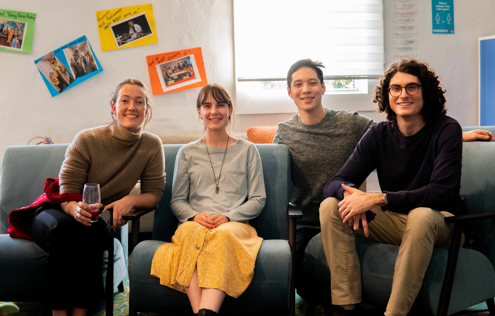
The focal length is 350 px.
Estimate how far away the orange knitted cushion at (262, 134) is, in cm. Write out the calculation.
Edge pixels: (246, 133), (275, 133)
Real span ~ 25.9 cm
Apparent span = 275 - 246 = 29 px
Depth = focal length * real span / apparent span = 350 * 25.9 / 29 = 312.6 cm
